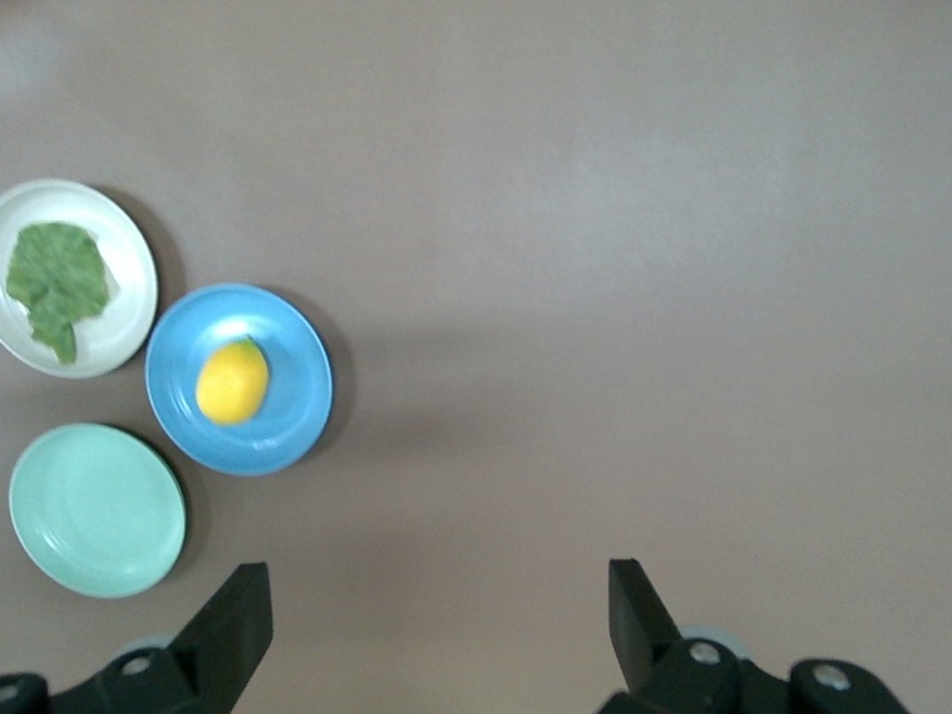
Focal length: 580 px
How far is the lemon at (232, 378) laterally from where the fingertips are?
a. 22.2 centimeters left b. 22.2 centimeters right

a

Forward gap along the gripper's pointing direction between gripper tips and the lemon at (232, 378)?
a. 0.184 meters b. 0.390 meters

b

